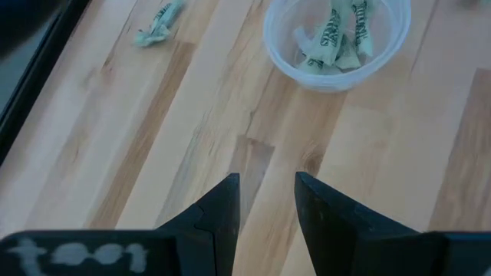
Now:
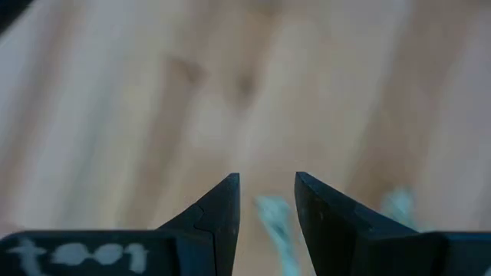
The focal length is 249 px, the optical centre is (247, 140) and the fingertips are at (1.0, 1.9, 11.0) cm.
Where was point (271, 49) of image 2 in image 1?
[333, 136]
